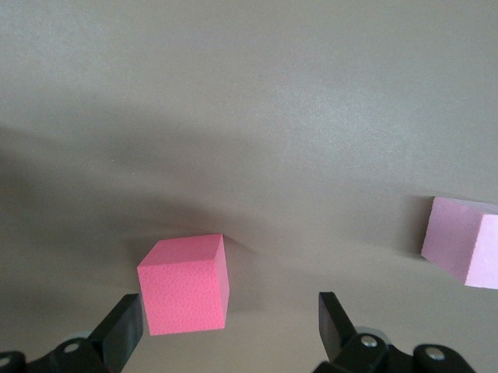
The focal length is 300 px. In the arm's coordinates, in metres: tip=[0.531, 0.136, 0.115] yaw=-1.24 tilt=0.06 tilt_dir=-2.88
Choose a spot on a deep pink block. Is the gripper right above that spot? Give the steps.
Deep pink block: pixel (182, 273)
Spot straight below the gripper: (238, 228)
Offset right in the picture ≈ -0.040 m
Offset up in the picture ≈ -0.016 m
Picture right, in the arm's axes = (cos(yaw), sin(yaw)) = (cos(-1.24), sin(-1.24)) = (0.325, -0.946)
Picture up, in the arm's axes = (-sin(yaw), cos(yaw)) = (0.946, 0.325)
Move = offset right × picture right + offset up × picture up = -0.040 × (0.325, -0.946) + (-0.016) × (0.946, 0.325) = (-0.028, 0.033) m
Target = tip + move = (0.531, 0.136) + (-0.028, 0.033) = (0.503, 0.169) m
Length of the move = √((-0.028)² + 0.033²) = 0.043 m
Lined up (within 0.02 m)? 0.043 ≥ 0.02, so no
